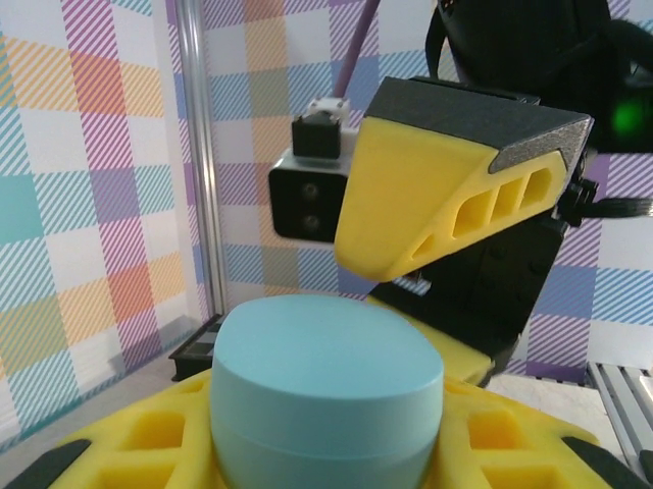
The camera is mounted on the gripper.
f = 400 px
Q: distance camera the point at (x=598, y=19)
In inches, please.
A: 7.3
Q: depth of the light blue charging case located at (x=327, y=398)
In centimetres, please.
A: 5.2
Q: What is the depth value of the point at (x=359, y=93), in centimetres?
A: 70.9
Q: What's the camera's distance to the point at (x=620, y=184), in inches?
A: 23.3
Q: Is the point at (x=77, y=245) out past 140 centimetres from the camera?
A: No.
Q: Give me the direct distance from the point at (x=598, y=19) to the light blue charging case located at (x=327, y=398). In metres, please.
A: 0.222
